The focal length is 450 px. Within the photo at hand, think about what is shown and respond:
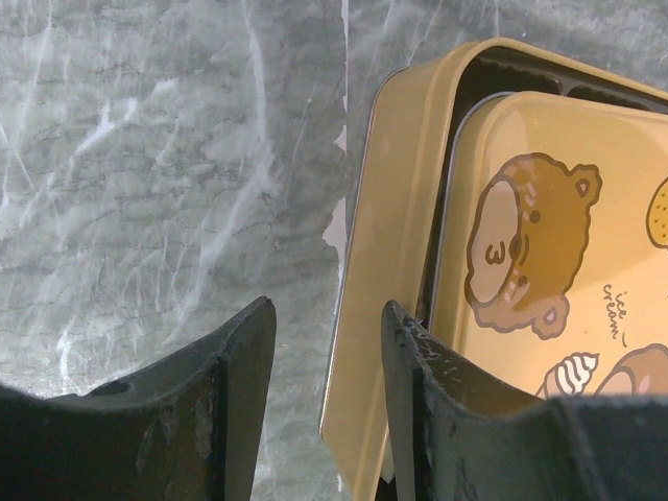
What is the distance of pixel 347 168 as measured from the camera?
7.38 inches

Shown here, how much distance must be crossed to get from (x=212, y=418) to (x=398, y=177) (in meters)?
0.106

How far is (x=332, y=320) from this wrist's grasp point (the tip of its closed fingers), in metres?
0.052

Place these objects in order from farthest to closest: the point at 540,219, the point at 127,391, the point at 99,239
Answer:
the point at 99,239, the point at 540,219, the point at 127,391

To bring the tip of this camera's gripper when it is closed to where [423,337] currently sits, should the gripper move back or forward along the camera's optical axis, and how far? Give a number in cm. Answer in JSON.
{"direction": "back", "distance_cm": 4.3}

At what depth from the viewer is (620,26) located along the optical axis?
0.709 ft

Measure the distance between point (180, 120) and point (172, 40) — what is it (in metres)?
0.027

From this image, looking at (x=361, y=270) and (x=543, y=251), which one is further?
(x=361, y=270)

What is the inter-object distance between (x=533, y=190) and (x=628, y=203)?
0.043 metres

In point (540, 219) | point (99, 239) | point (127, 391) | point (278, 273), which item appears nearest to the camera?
point (127, 391)

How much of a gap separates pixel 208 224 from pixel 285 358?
0.067 m

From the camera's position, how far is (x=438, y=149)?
0.137 metres

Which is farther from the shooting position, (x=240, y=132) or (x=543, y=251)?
(x=240, y=132)

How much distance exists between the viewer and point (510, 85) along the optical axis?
0.471 feet

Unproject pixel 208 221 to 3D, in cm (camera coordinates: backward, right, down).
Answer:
(-17.4, -4.8, -1.1)

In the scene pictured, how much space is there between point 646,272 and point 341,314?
121 mm

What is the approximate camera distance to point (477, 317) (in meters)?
0.141

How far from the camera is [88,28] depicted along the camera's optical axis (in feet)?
0.491

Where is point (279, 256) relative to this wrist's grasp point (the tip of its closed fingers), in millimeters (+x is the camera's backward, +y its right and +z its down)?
(-37, -20, -16)

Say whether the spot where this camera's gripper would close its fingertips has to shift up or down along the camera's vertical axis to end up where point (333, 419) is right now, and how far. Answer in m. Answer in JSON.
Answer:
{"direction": "down", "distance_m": 0.055}

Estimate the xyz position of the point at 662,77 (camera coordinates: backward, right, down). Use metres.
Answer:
(-0.231, 0.173, -0.091)

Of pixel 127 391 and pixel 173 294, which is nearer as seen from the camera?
pixel 127 391

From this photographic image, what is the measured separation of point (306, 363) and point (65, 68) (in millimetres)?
143

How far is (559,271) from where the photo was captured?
5.94 inches

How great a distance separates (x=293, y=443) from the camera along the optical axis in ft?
0.676

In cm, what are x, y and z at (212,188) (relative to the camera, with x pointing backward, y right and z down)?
(-17.2, -4.6, -2.4)

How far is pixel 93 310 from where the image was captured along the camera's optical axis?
0.168 meters
